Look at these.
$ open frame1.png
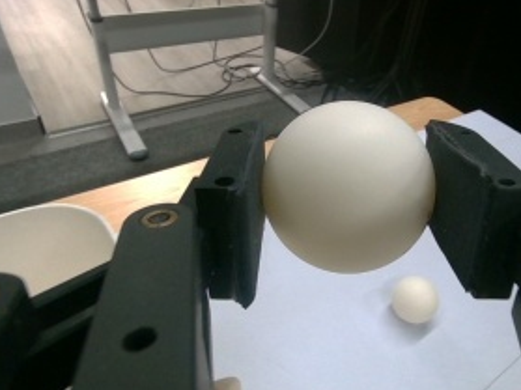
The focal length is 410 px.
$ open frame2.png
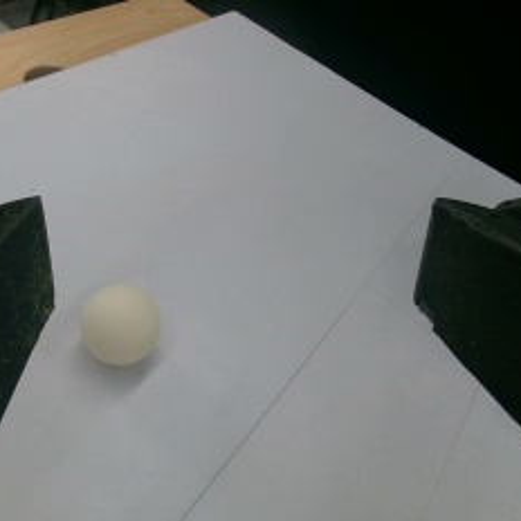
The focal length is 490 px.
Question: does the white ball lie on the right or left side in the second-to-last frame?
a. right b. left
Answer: a

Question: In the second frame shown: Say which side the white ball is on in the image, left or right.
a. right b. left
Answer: b

